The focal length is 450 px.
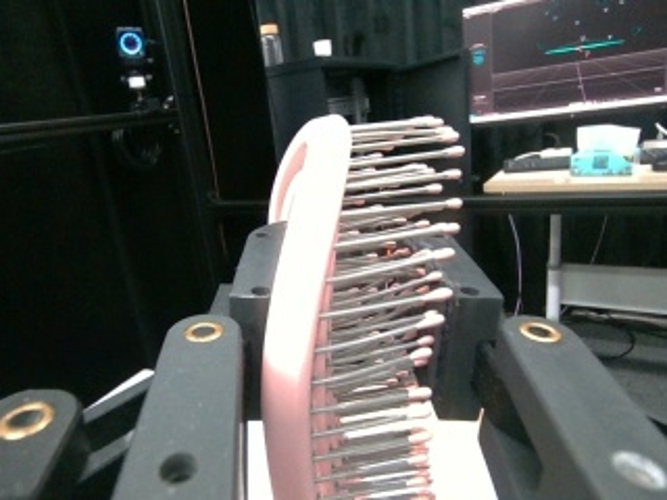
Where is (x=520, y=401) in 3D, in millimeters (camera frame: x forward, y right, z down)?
(67, 27, 22)

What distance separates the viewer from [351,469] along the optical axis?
8.5cm

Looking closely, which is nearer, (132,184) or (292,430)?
(292,430)

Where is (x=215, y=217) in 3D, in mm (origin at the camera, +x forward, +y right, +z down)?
(1511, -399, -109)

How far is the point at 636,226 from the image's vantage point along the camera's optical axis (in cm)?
154.0

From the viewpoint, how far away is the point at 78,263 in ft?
3.947

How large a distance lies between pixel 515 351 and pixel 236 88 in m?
1.463

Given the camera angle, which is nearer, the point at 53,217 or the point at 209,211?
the point at 53,217

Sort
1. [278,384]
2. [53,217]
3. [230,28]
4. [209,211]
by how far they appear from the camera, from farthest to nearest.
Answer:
[209,211] > [230,28] > [53,217] > [278,384]

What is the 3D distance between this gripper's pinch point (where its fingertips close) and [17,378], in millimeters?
1278

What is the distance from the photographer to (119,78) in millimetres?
1263

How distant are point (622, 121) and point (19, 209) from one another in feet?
5.468

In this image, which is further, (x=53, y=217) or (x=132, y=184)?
(x=132, y=184)

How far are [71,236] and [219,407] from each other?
132.4 cm

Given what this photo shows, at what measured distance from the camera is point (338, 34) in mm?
2013

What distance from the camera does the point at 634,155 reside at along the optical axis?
1111 mm

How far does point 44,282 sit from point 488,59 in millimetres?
1429

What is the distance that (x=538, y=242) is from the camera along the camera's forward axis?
5.165 ft

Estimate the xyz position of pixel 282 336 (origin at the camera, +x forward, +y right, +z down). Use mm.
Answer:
(74, -8, 14)

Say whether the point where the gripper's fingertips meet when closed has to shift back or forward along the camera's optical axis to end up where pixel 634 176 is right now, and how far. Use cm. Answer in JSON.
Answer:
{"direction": "forward", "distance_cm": 97.6}

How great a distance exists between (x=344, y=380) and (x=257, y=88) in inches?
55.76

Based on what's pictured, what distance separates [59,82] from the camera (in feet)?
3.703

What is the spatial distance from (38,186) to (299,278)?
126.7 cm

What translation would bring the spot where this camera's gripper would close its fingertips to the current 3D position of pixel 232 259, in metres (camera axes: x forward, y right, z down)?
(1.482, -0.364, 0.027)

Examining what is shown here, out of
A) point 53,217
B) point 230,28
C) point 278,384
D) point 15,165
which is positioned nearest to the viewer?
point 278,384

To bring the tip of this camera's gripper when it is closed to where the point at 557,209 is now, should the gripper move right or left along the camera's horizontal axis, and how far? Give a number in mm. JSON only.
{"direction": "right", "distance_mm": 473}

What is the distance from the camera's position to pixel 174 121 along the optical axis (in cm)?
139.9
